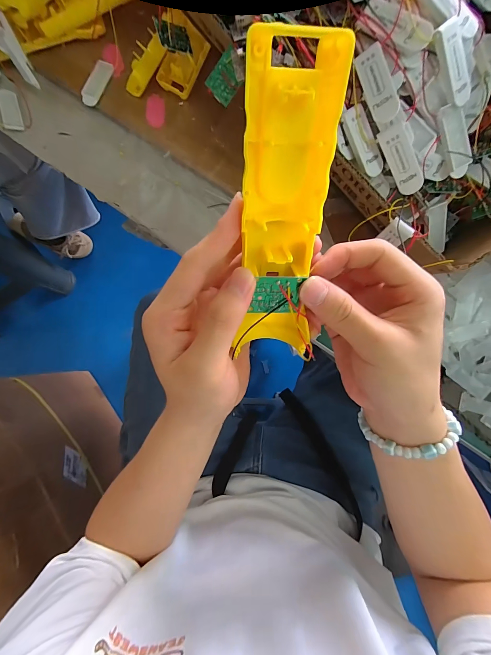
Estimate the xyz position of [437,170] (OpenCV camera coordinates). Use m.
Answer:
(0.174, -0.141, 0.261)

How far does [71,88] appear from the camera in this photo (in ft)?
1.206

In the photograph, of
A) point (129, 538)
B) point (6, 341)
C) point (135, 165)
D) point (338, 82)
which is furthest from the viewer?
point (6, 341)

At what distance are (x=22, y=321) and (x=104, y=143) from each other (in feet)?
3.186

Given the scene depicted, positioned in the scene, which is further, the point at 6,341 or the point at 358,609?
the point at 6,341

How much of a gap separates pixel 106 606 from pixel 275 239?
0.954 feet

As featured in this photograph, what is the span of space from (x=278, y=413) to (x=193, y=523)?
26.6cm

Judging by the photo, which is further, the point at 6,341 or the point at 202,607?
the point at 6,341

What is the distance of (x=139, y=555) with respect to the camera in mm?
268

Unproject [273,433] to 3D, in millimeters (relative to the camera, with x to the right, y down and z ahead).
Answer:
(45, 173, 472)

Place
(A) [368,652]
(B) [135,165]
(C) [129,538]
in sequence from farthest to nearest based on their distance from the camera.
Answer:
(B) [135,165]
(C) [129,538]
(A) [368,652]

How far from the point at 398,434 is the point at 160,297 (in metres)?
0.184

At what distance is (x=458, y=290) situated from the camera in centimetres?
32.5

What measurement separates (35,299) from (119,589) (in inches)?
43.33

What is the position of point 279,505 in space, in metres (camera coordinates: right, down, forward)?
(0.042, 0.220, 0.357)

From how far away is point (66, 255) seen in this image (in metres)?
0.997

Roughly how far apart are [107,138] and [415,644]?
0.600 m

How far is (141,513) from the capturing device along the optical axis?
0.824 ft

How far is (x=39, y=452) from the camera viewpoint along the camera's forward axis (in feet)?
1.830

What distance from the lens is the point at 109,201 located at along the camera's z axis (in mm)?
346

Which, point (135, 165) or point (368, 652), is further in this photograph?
point (135, 165)

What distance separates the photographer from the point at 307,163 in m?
0.142

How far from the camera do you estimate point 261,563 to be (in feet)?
0.958
